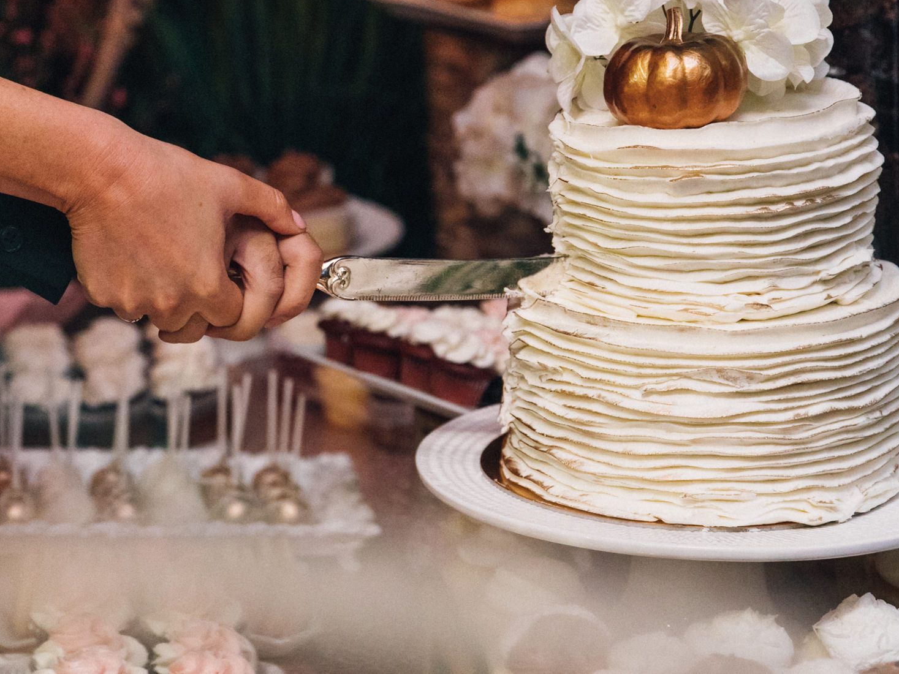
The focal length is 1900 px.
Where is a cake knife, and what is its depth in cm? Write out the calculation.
Pixel: (424, 277)
Edges: (319, 280), (555, 260)
Apparent size = √((555 - 319)² + (280 - 260)²) = 237 px
Actual size ≈ 12.5 cm
Distance = focal length · actual size / apparent size = 1900 · 12.5 / 237 = 100.2 cm
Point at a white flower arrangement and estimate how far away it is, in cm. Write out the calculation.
Pixel: (709, 4)
Edges: (551, 24), (827, 2)
Apparent size = √((827 - 551)² + (24 - 2)²) = 277 px
Actual size ≈ 13.8 cm
Distance = focal length · actual size / apparent size = 1900 · 13.8 / 277 = 94.7 cm
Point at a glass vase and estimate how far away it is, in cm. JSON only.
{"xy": [896, 57], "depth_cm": 110.3}
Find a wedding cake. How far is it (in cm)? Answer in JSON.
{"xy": [712, 271], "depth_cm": 92.5}
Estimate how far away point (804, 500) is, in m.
0.931
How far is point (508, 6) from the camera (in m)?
1.561
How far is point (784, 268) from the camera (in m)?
0.923
